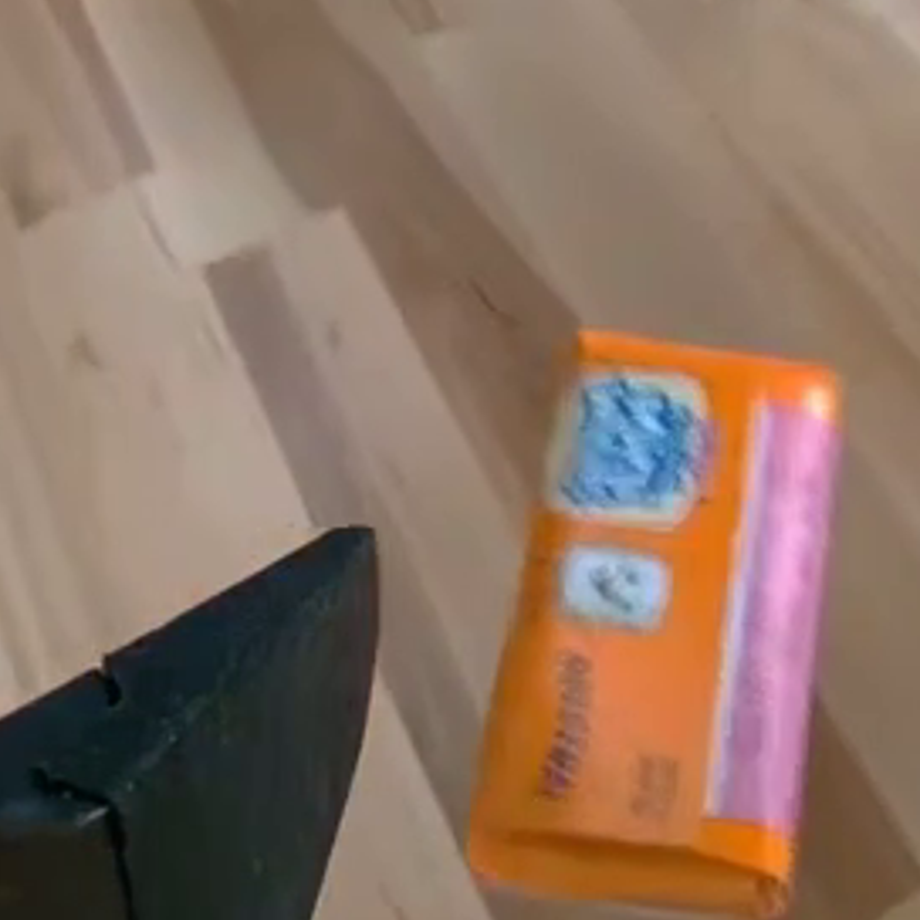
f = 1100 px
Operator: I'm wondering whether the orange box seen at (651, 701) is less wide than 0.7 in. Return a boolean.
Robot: False
